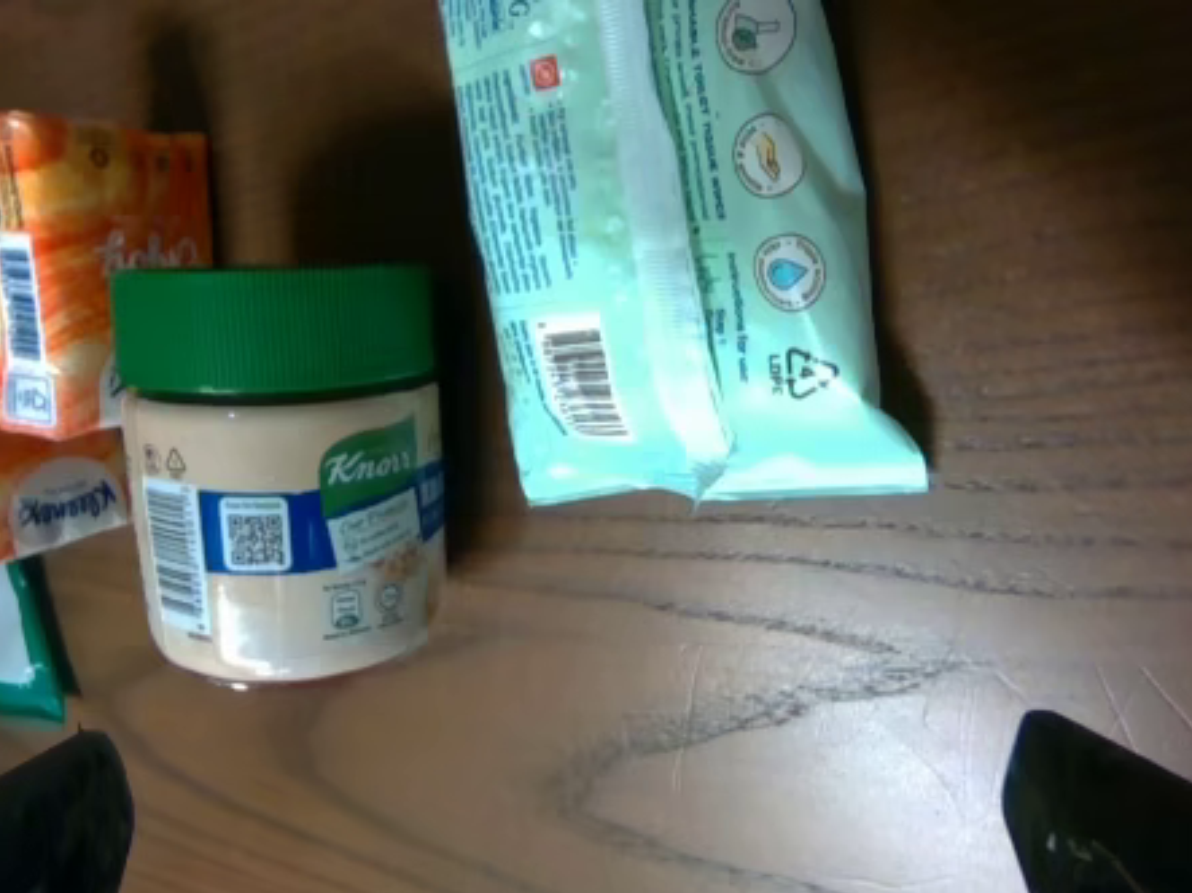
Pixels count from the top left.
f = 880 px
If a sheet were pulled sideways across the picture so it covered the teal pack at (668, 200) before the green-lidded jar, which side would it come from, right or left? right
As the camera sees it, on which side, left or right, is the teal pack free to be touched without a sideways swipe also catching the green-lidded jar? right
